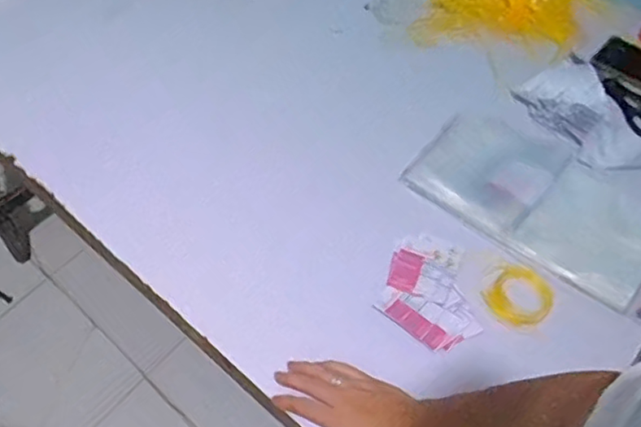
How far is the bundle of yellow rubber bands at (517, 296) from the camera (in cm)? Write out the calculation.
Opposite edges: (494, 274), (549, 315)
Real size ≈ 8.4 cm
Size in pixels = √((549 − 494)² + (315 − 274)²) = 69 px
Focal length ≈ 590 px
Distance = focal length × real size ÷ size in pixels = 590 × 8.4 ÷ 69 = 71.8 cm
